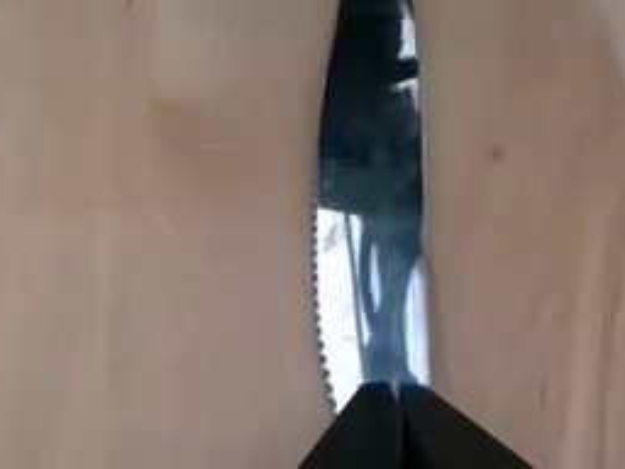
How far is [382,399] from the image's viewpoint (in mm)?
98

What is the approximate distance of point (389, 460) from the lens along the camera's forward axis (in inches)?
3.17

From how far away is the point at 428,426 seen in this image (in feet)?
0.290

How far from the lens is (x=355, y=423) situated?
9.0 cm

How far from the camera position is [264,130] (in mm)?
148

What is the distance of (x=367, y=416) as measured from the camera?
9.2 cm
